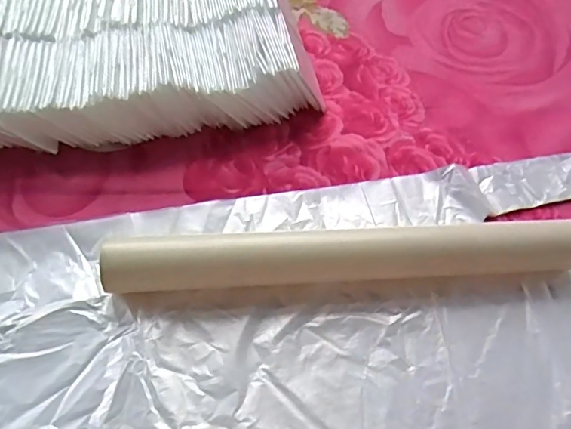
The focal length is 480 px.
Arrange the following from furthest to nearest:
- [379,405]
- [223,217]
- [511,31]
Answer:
[511,31] > [223,217] > [379,405]

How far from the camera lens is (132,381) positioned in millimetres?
318

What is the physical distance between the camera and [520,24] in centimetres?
53.6

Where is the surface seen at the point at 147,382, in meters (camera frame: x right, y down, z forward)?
(-0.091, 0.111, 0.318)

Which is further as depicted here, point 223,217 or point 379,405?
point 223,217

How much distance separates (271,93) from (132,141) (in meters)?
0.131

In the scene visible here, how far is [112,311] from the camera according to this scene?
1.130 feet

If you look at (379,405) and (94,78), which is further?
(94,78)

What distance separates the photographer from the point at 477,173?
42.4cm

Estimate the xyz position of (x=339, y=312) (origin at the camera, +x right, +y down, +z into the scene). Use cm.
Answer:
(4.1, 7.3, 35.3)

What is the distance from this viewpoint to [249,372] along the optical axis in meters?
0.328

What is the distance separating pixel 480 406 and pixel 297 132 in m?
0.268

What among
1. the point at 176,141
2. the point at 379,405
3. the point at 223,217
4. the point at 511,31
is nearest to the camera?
the point at 379,405

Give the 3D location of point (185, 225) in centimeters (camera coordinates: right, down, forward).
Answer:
(-8.0, 0.9, 38.0)

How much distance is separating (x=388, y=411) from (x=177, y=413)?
0.139 m

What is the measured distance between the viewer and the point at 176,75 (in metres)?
0.399

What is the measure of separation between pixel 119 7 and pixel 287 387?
0.364 metres

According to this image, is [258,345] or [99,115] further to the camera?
[99,115]

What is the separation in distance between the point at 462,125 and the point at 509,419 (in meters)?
0.263

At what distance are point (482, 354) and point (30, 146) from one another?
40.2cm

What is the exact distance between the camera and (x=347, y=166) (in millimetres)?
425

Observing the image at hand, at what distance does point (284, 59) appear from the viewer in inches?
16.44

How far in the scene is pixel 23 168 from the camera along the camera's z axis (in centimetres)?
41.0
